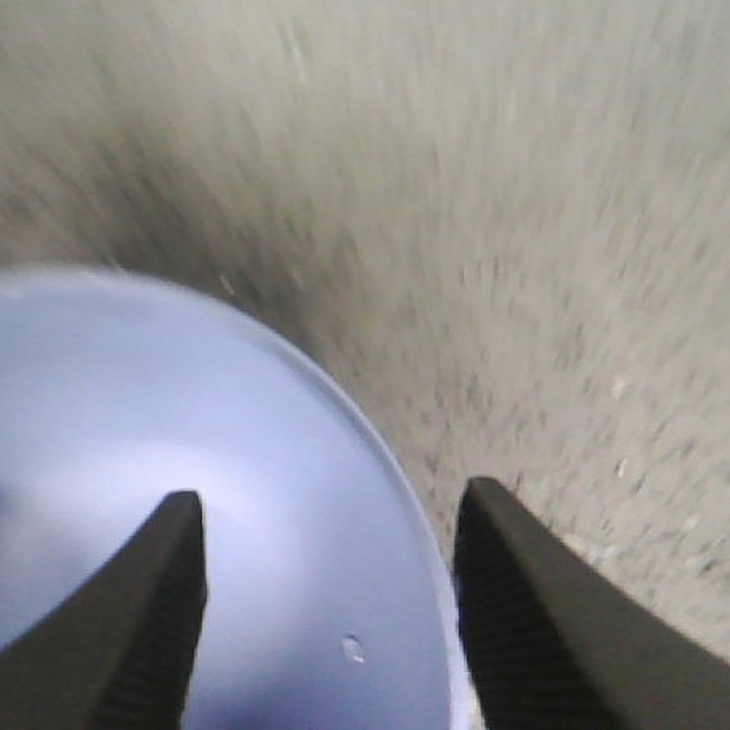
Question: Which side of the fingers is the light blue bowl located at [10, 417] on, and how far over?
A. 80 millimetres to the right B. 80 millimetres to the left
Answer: B

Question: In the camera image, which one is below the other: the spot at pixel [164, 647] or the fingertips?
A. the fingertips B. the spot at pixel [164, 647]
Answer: B

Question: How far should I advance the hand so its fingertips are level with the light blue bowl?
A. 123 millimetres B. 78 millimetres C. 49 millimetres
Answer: B

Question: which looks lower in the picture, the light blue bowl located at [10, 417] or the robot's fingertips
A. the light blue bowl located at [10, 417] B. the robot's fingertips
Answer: B

